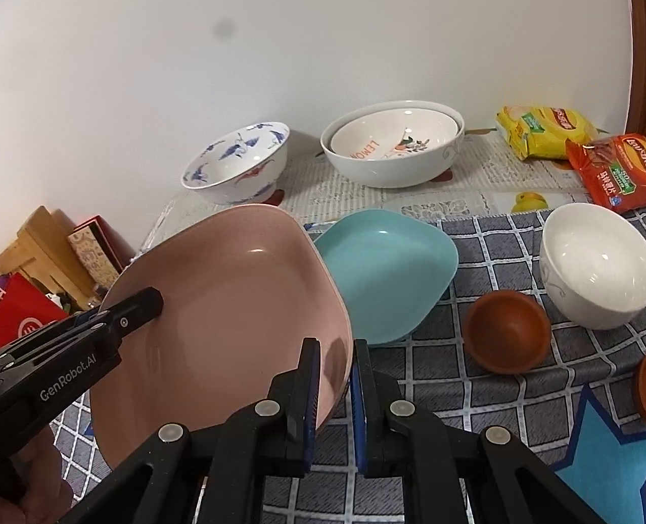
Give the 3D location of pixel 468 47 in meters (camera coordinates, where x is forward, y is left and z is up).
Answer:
(0.362, -0.223, 0.338)

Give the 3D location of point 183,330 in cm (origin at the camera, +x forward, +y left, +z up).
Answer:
(16.3, 8.0, -3.9)

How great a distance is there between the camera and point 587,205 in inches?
8.36

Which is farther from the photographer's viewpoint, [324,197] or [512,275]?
[324,197]

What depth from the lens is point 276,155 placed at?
15.65 inches

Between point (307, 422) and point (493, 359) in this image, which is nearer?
point (307, 422)

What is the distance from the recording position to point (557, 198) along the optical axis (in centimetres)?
29.4

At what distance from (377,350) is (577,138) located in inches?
16.50

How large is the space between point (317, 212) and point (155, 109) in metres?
0.391

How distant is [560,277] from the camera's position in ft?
0.587

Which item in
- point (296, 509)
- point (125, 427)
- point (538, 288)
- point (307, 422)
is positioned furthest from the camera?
point (538, 288)

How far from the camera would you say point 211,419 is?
0.128 metres

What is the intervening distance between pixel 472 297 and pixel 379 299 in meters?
0.087

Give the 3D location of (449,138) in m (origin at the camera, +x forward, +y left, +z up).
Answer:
(0.378, -0.171, 0.170)

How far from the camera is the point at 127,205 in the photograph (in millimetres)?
643

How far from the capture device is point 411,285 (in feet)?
0.931

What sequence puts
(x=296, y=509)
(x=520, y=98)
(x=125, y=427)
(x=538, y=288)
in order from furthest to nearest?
(x=520, y=98), (x=538, y=288), (x=296, y=509), (x=125, y=427)

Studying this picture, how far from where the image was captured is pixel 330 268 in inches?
12.67

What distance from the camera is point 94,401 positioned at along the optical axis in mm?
117

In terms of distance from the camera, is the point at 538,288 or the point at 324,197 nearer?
the point at 538,288

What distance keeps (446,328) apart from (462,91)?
0.398m

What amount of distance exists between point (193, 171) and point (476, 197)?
0.418 metres

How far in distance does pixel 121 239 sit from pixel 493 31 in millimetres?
950
